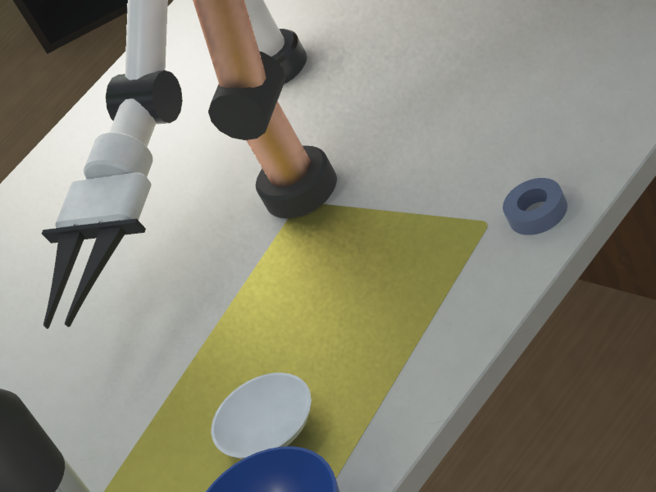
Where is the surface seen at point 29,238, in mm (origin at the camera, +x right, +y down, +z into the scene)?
(-352, -9, 2357)

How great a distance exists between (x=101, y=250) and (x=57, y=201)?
0.36 m

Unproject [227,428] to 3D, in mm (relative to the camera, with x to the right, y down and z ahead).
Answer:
(-99, 179, 1966)

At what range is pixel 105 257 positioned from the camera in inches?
80.21

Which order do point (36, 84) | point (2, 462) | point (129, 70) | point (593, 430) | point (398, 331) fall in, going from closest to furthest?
point (2, 462)
point (398, 331)
point (129, 70)
point (593, 430)
point (36, 84)

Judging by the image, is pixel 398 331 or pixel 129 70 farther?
pixel 129 70

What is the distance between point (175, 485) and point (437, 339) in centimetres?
29.4

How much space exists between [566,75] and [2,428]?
2.537 ft

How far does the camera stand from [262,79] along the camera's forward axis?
6.854 ft

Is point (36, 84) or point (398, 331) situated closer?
point (398, 331)

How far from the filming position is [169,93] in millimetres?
2156

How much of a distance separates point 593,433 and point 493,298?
0.73m

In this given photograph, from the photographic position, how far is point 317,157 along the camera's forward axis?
2182 millimetres

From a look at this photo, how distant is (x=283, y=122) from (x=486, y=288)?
0.31m

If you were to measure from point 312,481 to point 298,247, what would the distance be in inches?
14.42

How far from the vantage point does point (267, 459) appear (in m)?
1.86

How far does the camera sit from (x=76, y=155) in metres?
2.44

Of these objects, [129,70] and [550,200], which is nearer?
[550,200]

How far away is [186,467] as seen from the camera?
1.97m

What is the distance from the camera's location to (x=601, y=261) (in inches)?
109.49

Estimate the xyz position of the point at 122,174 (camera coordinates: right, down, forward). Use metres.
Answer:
(-0.215, -0.075, 2.092)

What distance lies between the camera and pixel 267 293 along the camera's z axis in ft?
6.92

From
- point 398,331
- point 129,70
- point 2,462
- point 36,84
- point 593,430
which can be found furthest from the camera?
point 36,84
